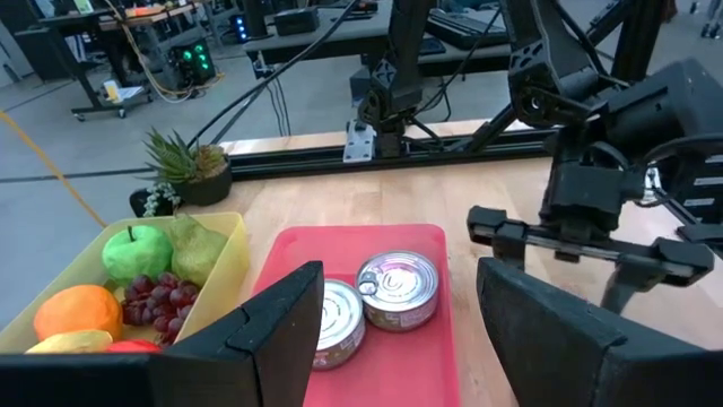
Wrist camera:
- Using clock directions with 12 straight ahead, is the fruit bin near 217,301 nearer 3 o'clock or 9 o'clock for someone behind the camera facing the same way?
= 9 o'clock
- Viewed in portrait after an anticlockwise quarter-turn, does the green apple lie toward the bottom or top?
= bottom
